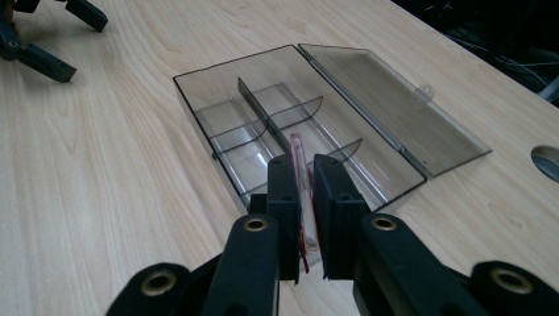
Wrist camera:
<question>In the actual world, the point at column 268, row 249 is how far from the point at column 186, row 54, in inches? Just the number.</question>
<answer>13.1</answer>
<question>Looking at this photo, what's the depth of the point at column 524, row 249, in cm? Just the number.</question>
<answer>22.7</answer>
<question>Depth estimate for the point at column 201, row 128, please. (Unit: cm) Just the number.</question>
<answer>21.6</answer>
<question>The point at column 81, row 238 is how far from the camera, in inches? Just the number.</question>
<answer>8.1</answer>
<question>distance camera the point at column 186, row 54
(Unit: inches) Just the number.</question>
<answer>13.4</answer>
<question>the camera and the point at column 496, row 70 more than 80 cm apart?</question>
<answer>no</answer>
